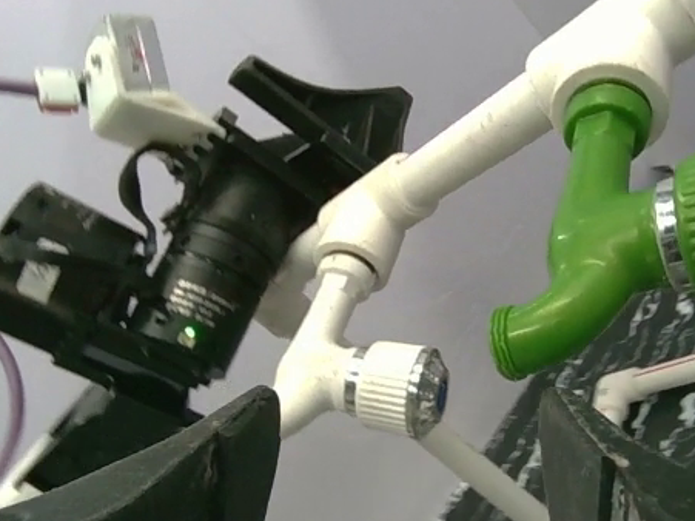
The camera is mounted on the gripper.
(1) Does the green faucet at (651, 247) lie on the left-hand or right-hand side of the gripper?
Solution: right
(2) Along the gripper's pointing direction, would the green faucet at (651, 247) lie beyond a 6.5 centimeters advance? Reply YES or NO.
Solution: NO
